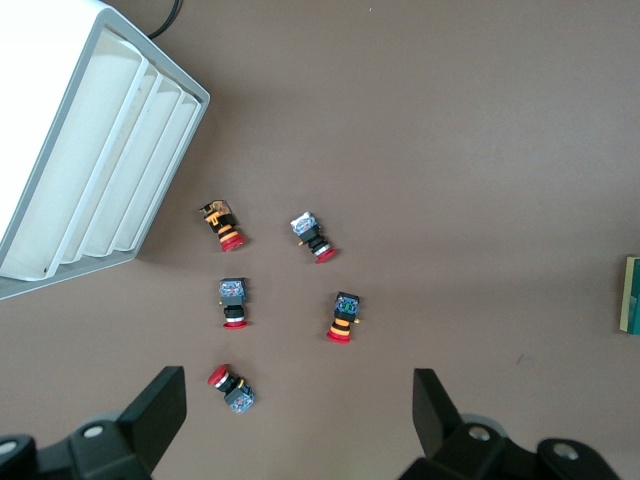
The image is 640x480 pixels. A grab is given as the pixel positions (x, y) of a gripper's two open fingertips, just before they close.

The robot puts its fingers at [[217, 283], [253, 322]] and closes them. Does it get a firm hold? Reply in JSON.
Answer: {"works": true}

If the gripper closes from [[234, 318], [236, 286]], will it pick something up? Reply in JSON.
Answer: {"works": false, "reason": "too_narrow"}

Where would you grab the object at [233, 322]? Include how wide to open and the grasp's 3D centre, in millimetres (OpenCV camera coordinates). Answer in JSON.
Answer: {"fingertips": [[219, 302], [252, 301]], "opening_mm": 53, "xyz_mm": [-140, 93, 620]}

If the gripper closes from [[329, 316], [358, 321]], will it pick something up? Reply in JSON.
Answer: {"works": true}

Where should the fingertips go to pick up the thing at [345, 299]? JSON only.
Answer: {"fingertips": [[327, 311], [361, 320]]}

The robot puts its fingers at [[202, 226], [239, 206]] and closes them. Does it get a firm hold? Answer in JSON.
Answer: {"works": true}

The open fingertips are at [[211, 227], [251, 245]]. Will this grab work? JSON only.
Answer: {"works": false, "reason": "slips"}

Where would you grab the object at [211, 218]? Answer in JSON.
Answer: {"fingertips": [[210, 232], [240, 216]]}

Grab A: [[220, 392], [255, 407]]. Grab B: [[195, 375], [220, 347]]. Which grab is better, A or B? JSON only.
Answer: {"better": "A", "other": "misses"}

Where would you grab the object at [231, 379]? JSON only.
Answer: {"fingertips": [[222, 395], [245, 375]]}

